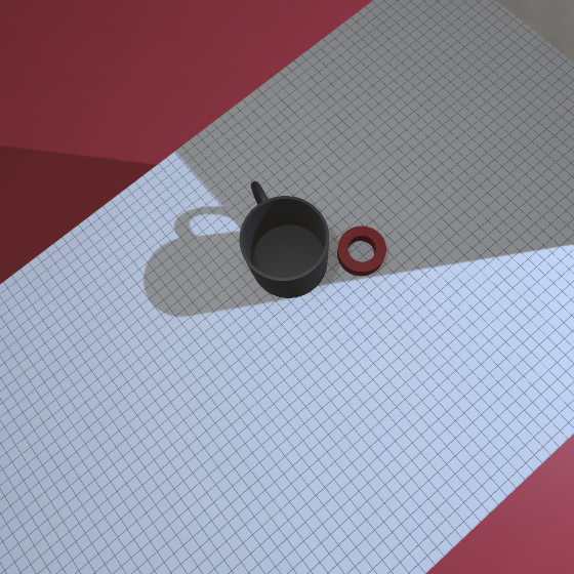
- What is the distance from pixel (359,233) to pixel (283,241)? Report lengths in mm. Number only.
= 90
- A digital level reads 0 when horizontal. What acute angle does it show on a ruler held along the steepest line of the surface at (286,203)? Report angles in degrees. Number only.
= 89
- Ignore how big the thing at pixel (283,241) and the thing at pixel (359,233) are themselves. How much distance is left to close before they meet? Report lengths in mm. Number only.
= 12
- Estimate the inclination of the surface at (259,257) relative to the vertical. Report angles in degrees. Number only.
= 90
